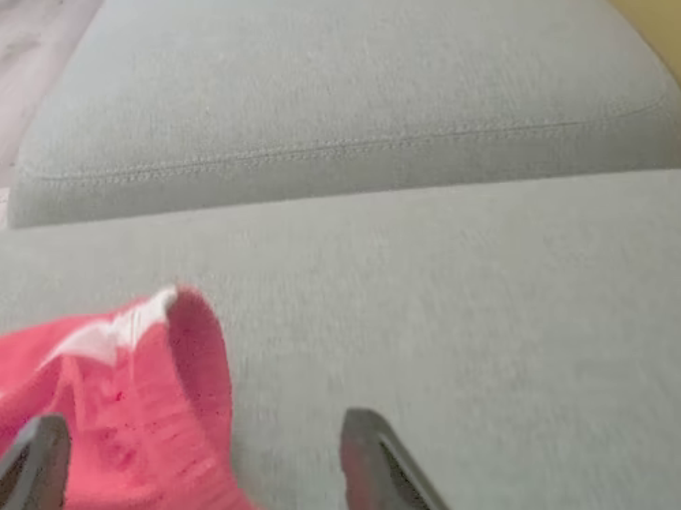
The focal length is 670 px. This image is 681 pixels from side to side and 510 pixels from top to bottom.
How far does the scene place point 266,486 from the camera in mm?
223

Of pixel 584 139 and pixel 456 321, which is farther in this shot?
pixel 584 139

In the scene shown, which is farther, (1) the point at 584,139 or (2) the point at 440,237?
(1) the point at 584,139

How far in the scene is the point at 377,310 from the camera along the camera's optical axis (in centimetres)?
30.5

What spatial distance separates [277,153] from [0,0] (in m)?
2.217

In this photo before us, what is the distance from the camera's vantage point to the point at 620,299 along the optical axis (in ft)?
1.013

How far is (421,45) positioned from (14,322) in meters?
0.414

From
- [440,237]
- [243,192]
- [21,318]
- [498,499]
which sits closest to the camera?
[498,499]

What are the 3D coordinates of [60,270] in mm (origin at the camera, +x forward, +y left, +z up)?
(349, 150, -6)

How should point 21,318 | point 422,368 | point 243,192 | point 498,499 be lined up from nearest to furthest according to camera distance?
1. point 498,499
2. point 422,368
3. point 21,318
4. point 243,192

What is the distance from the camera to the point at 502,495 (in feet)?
0.734

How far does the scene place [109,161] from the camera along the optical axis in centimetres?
53.6

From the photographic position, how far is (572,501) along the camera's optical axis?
223 millimetres

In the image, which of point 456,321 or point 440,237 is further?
point 440,237

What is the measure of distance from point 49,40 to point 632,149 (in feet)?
5.761

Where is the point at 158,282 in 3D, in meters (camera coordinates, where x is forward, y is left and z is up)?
(0.327, 0.089, -0.012)

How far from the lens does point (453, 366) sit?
0.895 feet

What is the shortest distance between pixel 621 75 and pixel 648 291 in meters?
0.309

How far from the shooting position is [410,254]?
13.52 inches

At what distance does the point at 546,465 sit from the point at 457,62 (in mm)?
408

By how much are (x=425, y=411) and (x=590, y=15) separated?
50.1 cm

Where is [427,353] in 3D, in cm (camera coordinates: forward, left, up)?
(27.9, -3.4, -4.0)

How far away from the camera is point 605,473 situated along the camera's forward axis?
232mm
